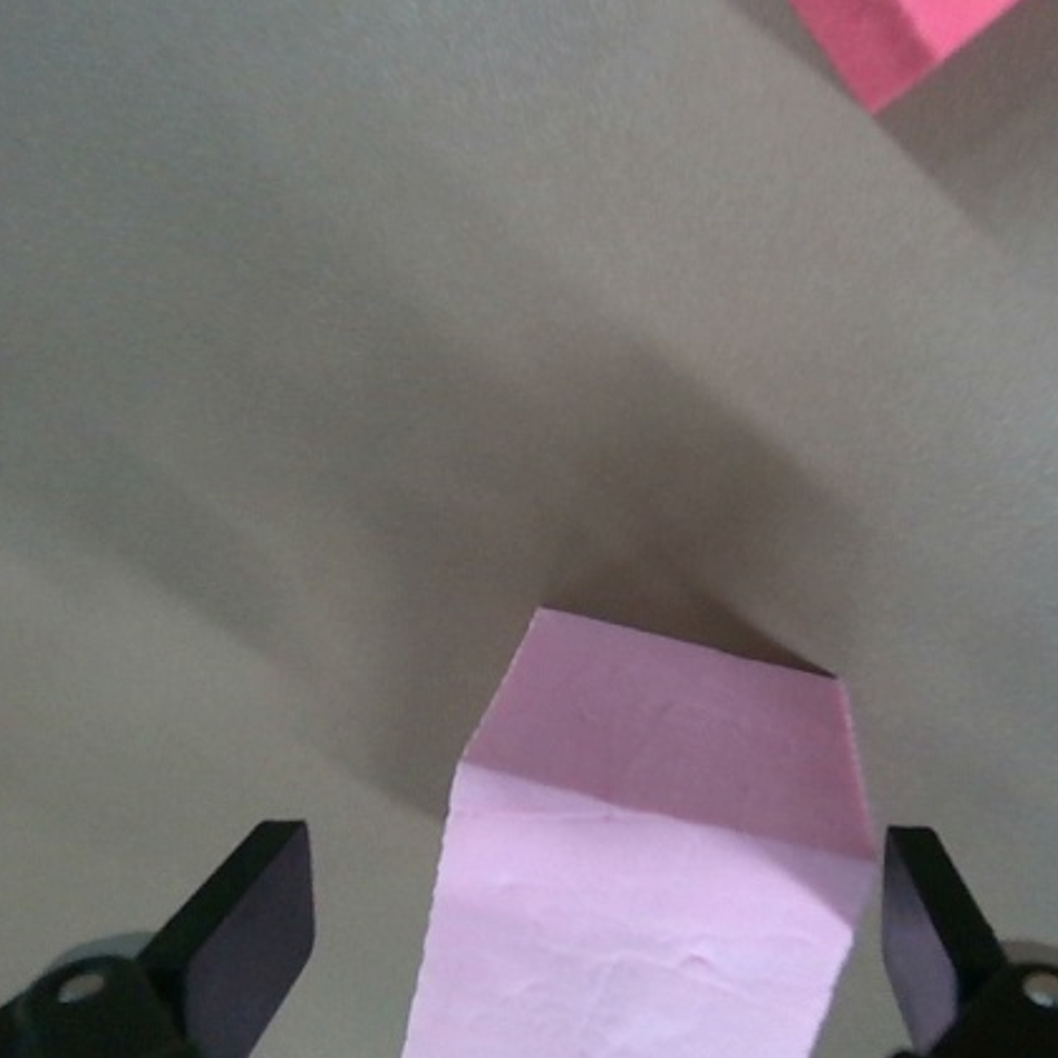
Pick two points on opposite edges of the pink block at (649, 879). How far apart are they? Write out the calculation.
Actual size ≈ 5.9 cm
Opposite edges: (447, 834), (853, 926)
Size in the image = √((853 − 447)² + (926 − 834)²) = 416 px
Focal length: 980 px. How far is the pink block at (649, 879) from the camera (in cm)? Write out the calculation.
Distance from the camera = focal length × actual size / size in the image = 980 × 5.9 / 416 = 13.9 cm
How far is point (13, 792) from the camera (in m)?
0.22
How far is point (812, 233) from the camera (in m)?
0.17
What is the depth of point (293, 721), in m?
0.21
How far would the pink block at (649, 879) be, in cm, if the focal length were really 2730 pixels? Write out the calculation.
Distance from the camera = focal length × actual size / size in the image = 2730 × 5.9 / 416 = 38.7 cm
